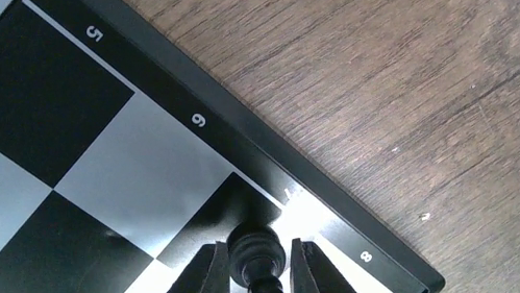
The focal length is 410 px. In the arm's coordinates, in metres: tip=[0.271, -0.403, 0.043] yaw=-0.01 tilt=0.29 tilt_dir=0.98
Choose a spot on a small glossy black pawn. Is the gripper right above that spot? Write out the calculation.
Small glossy black pawn: pixel (257, 259)
Spot straight below the gripper: (255, 249)
Gap right in the picture: about 0.000 m
Gap up in the picture: about -0.004 m
Picture right, in the arm's axes = (cos(yaw), sin(yaw)) = (cos(-0.01), sin(-0.01)) = (1.000, -0.010)
Picture up, in the arm's axes = (-sin(yaw), cos(yaw)) = (0.010, 1.000)
Move = gap right * picture right + gap up * picture up = 0.000 * (1.000, -0.010) + (-0.004) * (0.010, 1.000) = (0.000, -0.004) m
New position = tip + move = (0.271, -0.403) + (0.000, -0.004) = (0.271, -0.407) m
Length of the move = sqrt(0.000^2 + (-0.004)^2) = 0.004 m
Lined up (within 0.02 m)? 0.004 < 0.02, so yes
